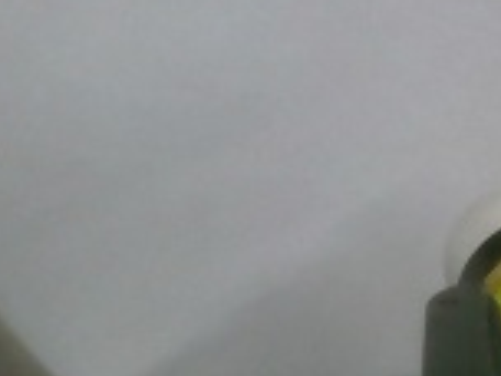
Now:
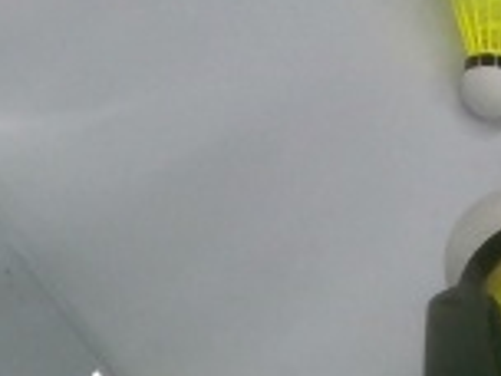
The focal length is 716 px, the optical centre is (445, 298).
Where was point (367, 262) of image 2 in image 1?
[341, 96]
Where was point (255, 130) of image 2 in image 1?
out of view
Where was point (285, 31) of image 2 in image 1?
out of view
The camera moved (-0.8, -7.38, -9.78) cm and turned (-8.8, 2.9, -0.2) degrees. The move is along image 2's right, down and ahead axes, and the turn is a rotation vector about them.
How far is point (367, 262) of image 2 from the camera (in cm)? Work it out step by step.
In image 1: (341, 96)
Lens distortion: small
With the camera's turn undone = (341, 96) rotated by (8.8, -2.9, 0.2) degrees = (297, -32)
Shift in y = -32 − 262 = -294 px
Pixels from centre = -32 − 298 = -330 px
Depth = (focal length × move down − pixels from centre × move ahead) / shift = (716 × (-7.38) − (-330) × (-9.78)) / (-294) = (-5284.08 − 3227.4) / (-294) = -8511.48 / (-294) = 29.0 cm
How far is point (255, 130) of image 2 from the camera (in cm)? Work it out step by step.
In image 1: out of view, so can't triangulate
Depth by eye ≈ 29.7 cm
